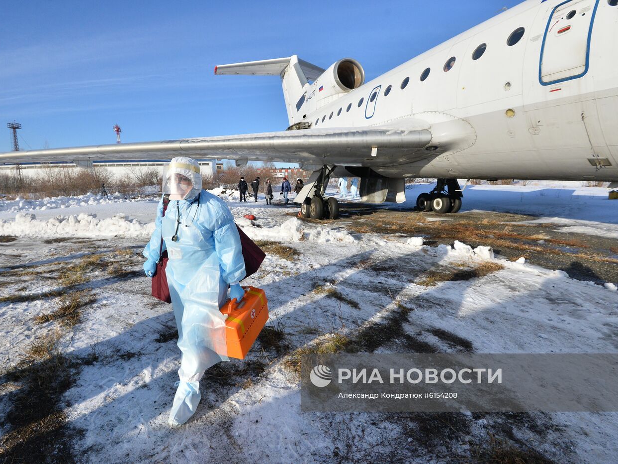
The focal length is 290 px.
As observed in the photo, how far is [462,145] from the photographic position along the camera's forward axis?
260 inches

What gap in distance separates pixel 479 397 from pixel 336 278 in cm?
253

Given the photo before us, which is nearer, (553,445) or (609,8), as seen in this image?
(553,445)

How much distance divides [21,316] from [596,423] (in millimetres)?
5438

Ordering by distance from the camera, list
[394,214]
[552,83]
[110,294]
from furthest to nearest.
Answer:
[394,214], [552,83], [110,294]

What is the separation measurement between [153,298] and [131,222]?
19.1 ft

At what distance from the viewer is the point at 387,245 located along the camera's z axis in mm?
6356

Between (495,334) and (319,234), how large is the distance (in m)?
4.47

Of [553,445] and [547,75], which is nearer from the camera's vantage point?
[553,445]

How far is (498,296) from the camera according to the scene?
12.7 ft

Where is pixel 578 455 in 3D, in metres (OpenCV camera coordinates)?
(1.58, 1.30, 1.75)

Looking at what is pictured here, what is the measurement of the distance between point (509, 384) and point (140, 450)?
2669mm

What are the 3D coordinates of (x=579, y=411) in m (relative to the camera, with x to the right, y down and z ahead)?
(1.87, 1.24, 2.07)

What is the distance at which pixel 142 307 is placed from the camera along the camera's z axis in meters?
3.57

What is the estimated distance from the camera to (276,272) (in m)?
4.76

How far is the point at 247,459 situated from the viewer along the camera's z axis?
170cm

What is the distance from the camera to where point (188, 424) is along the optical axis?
1.93 metres

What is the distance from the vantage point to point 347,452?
1753 millimetres

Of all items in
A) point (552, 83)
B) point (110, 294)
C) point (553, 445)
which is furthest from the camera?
point (552, 83)

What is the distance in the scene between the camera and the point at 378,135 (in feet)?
22.7

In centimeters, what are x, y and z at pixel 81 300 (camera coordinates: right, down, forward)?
(-299, 90, 373)

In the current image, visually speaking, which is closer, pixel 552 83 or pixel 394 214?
pixel 552 83

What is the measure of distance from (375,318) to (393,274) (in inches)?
59.7
